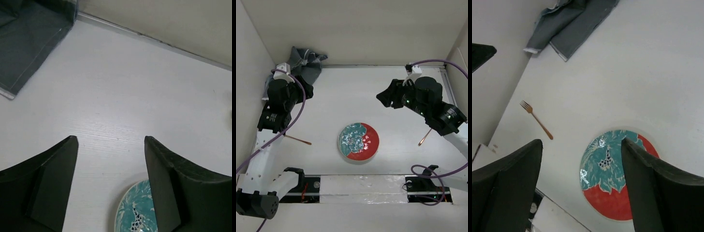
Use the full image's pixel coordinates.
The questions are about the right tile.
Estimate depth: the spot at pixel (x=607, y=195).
Roughly 46.9 centimetres
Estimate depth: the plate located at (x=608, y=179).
Roughly 48.2 centimetres
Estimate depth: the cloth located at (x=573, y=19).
Roughly 71.9 centimetres
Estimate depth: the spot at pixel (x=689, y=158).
Roughly 41.5 centimetres
